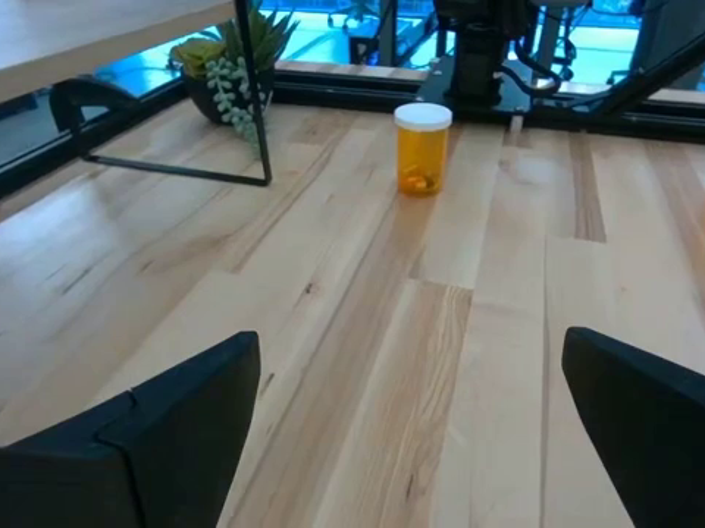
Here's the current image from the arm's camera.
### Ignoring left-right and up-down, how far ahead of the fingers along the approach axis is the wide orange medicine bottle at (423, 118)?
29.4cm.

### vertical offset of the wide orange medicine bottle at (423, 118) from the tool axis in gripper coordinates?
Shift 3.9cm up.

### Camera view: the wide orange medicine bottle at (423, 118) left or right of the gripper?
The wide orange medicine bottle at (423, 118)? right.

